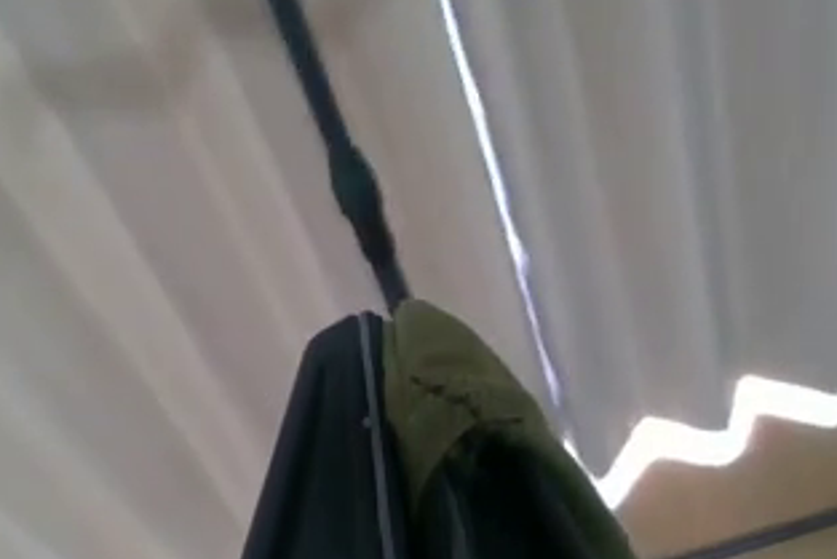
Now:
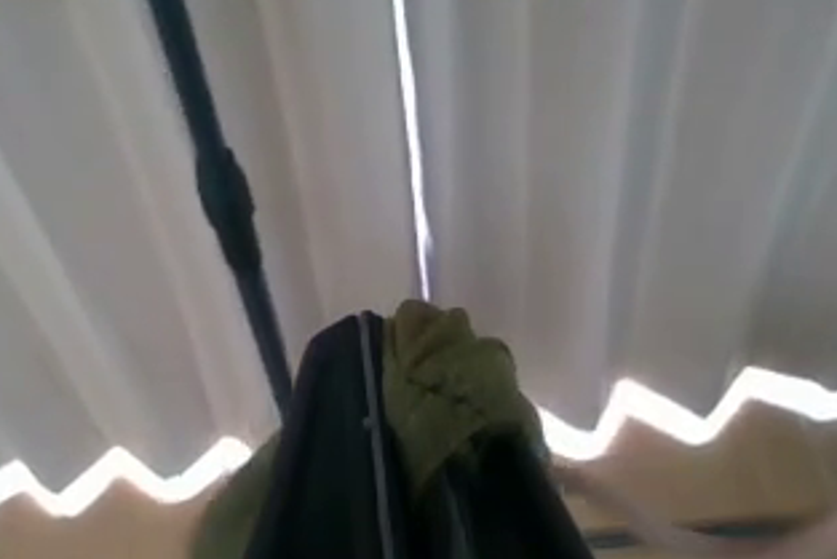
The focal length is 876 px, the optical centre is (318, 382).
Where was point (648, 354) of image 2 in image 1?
[762, 345]
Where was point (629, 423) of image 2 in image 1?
[762, 420]
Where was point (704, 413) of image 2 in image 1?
[835, 392]
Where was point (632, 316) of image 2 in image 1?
[737, 303]
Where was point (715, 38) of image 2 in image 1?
[745, 12]
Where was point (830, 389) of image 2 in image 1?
out of view
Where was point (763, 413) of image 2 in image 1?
out of view
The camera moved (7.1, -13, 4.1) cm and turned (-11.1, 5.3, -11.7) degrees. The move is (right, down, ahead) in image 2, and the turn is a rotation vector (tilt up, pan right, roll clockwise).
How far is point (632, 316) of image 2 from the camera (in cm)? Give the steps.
In image 1: (737, 303)
Lens distortion: small
With the camera's turn undone = (737, 303) rotated by (11.1, -5.3, 11.7) degrees = (676, 214)
Parallax in y = 214 - 316 = -102 px
Pixels from centre = 214 - 382 = -168 px
Depth = (focal length × move down - pixels from centre × move ahead) / parallax = (876 × (-13) - (-168) × 4.1) / (-102) = (-11388 - (-688.8)) / (-102) = -10699.2 / (-102) = 104.9 cm
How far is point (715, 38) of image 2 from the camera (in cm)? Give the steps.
In image 1: (745, 12)
Lens distortion: small
With the camera's turn undone = (745, 12) rotated by (11.1, -5.3, 11.7) degrees = (770, -88)
Parallax in y = -88 - 38 = -126 px
Pixels from centre = -88 - 382 = -470 px
Depth = (focal length × move down - pixels from centre × move ahead) / parallax = (876 × (-13) - (-470) × 4.1) / (-126) = (-11388 - (-1927)) / (-126) = -9461 / (-126) = 75.1 cm
